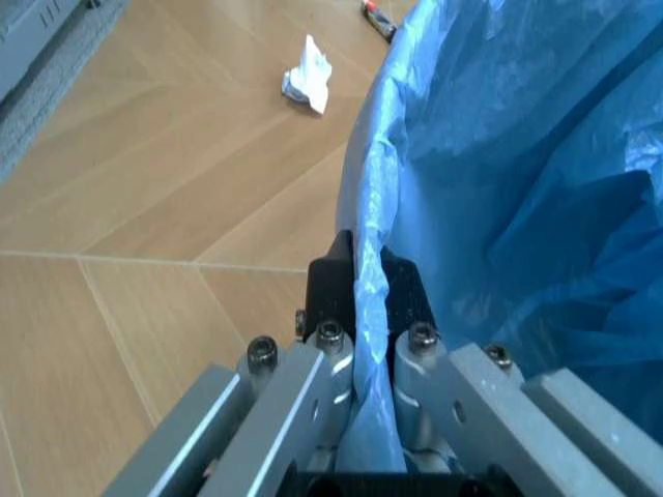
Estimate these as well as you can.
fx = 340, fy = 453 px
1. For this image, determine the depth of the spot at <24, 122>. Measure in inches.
Around 29.0 inches
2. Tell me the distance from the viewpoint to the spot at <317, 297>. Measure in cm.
Around 10.9 centimeters
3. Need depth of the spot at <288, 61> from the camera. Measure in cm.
Around 89.1 centimeters
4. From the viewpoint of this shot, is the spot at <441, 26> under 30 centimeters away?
Yes
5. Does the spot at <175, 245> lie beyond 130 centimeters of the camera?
No
